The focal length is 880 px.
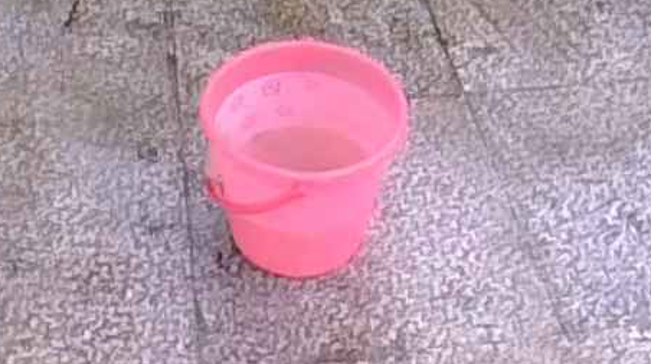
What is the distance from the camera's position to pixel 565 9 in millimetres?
2132

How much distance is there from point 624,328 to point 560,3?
95.0 cm

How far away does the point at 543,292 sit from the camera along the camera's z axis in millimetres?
1539

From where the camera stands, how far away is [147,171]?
5.458 ft

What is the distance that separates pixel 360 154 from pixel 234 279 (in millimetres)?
319

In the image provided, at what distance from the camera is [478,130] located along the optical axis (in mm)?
1824

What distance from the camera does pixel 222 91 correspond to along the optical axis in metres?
1.471

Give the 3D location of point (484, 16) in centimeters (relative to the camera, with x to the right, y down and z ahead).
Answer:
(38.0, -39.6, 211.4)

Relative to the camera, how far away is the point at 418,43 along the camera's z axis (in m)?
2.011

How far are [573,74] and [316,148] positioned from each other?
0.715 meters

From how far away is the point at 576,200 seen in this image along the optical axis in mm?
1699

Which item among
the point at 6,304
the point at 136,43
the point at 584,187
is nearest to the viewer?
the point at 6,304

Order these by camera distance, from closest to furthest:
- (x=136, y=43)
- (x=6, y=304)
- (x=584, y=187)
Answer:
(x=6, y=304) < (x=584, y=187) < (x=136, y=43)

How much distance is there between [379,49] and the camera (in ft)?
6.552

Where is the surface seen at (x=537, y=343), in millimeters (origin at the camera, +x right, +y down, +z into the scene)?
(346, 263, 1464)

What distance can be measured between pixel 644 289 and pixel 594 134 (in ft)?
1.291

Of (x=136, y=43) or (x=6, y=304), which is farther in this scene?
(x=136, y=43)

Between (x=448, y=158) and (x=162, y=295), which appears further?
(x=448, y=158)

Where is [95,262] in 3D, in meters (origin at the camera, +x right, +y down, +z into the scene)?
(-0.394, 0.138, 1.513)

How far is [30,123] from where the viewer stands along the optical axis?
5.685 ft

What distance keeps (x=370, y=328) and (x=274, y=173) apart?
1.098ft

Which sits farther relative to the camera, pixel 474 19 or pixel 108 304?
pixel 474 19

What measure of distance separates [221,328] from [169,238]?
8.20 inches
